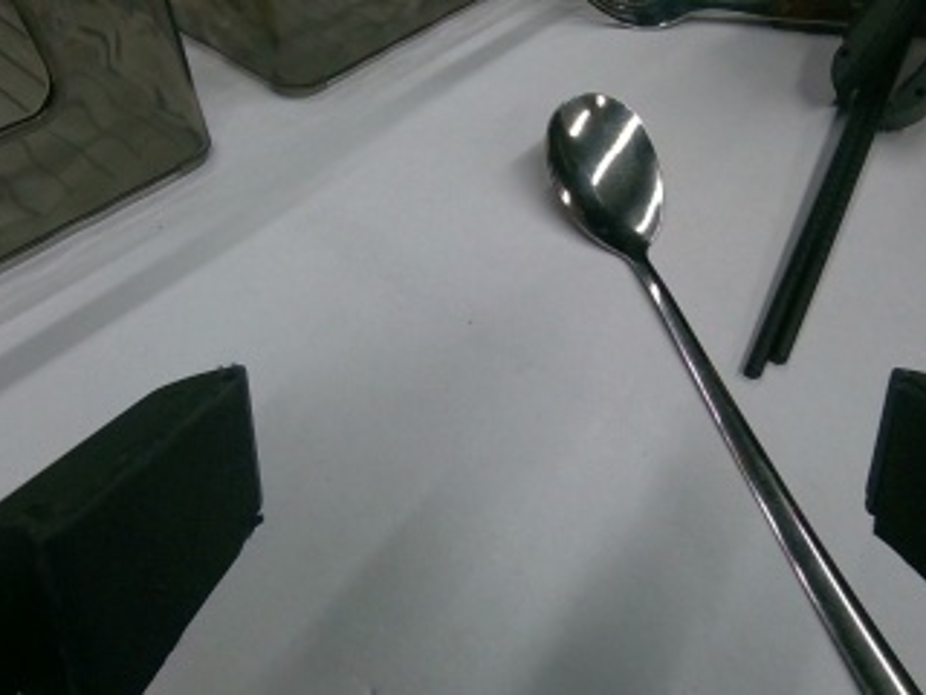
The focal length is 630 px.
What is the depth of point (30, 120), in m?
0.139
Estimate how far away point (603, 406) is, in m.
0.152
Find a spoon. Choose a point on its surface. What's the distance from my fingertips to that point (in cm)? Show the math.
Where the fingertips would meet: at (559, 389), depth ≈ 11.4 cm
Spoon: at (603, 152), depth ≈ 18.3 cm
Forward = object depth - fingertip depth = 18.3 - 11.4 = 6.9 cm
Right of the fingertips ≈ 1.9 cm
Down from the fingertips ≈ -6.5 cm
Straight-line distance = √(forward² + right² + down²) = √(6.9² + 1.9² + (-6.5)²) = 9.7 cm
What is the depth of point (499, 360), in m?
0.156
